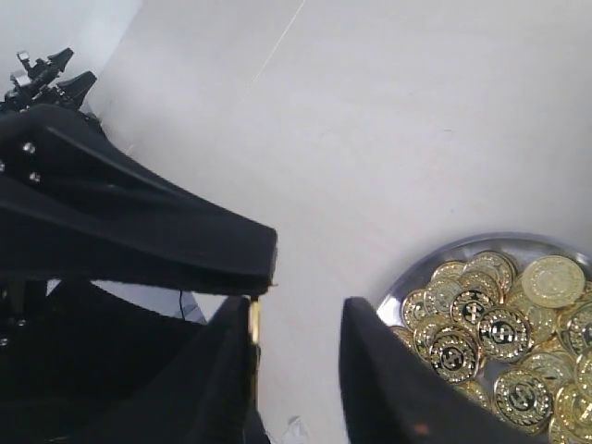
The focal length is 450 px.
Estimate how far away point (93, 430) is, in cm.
6.2
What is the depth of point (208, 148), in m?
0.72
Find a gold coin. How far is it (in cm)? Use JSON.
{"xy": [553, 281], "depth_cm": 27.6}
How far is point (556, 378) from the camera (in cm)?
25.8
